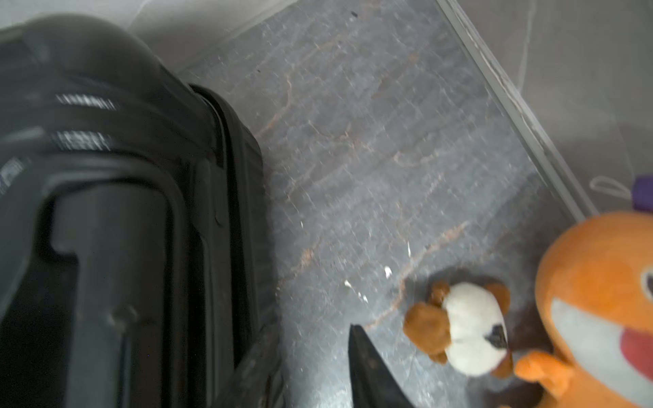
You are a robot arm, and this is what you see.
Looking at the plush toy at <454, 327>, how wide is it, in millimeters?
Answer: 88 millimeters
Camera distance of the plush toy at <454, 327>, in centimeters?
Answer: 21.0 centimeters
